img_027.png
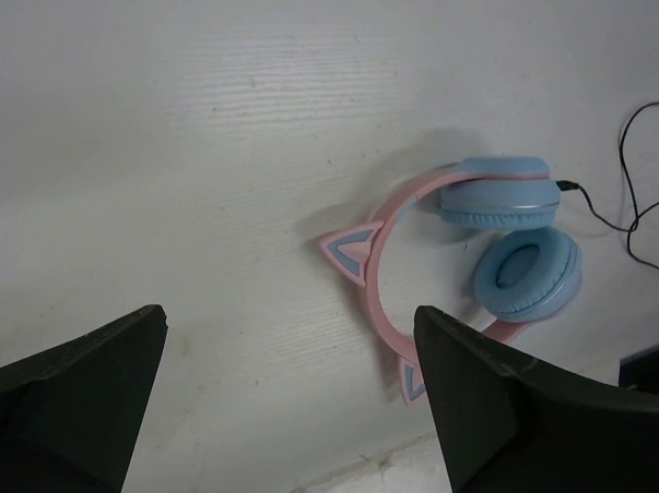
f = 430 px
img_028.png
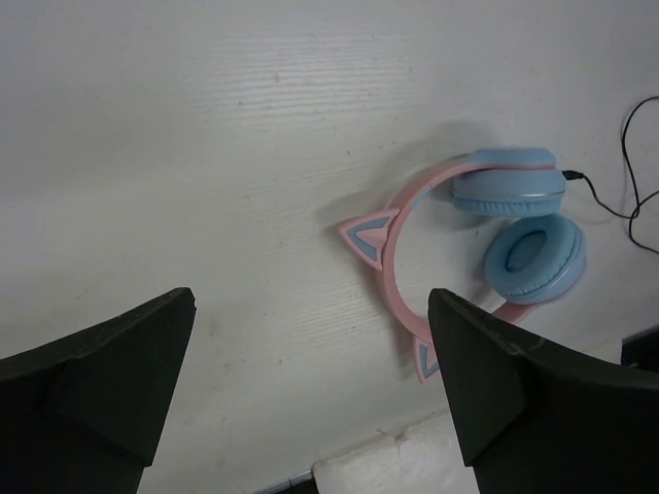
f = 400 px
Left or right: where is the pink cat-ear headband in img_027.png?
Right.
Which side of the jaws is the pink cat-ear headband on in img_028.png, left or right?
Right.
